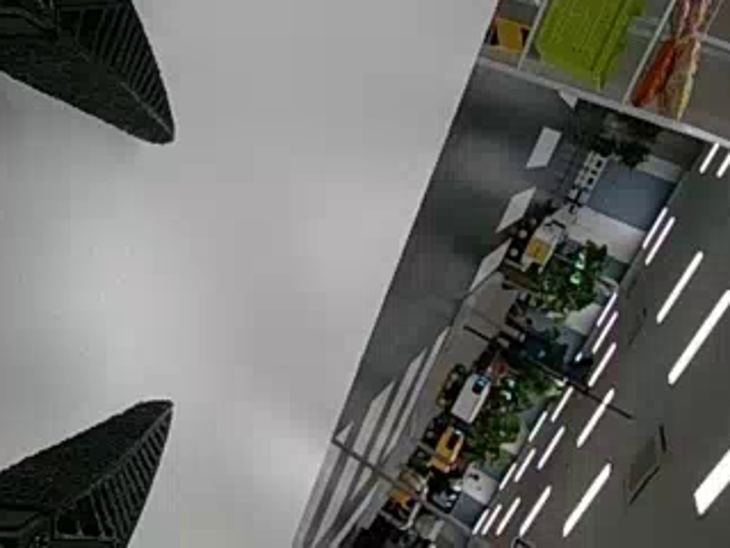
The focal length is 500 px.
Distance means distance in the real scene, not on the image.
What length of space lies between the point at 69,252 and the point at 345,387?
48.3 cm

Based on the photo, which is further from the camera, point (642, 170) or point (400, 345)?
point (642, 170)

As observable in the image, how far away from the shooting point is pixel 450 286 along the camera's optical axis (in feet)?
17.285

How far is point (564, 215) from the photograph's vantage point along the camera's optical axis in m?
9.380

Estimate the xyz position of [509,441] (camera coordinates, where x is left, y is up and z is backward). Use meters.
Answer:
(-2.456, -2.845, -8.333)

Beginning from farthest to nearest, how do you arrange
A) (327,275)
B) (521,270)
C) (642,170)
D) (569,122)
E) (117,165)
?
(642,170), (521,270), (569,122), (327,275), (117,165)

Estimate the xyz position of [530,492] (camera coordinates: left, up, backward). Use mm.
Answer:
(-2684, -3540, -7955)

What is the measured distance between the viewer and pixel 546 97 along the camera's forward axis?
5.096 metres

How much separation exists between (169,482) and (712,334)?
607.1cm

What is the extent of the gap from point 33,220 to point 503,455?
29.892 ft

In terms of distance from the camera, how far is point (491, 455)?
838.0cm

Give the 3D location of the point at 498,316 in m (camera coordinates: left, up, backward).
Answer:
(-2.308, -0.730, -8.526)

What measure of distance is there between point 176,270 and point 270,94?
4.31 inches

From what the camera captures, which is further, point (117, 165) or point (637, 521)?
point (637, 521)

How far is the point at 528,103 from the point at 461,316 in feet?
9.314

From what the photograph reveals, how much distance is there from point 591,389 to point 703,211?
3.377 metres

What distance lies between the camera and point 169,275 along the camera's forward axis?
0.885 ft

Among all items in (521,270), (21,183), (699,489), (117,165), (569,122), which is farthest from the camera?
(521,270)

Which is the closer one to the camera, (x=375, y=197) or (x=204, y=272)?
(x=204, y=272)

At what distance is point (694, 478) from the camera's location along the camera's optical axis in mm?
3944

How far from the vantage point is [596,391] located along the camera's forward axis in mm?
7893

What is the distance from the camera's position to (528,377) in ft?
27.215

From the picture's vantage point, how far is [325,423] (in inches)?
25.68
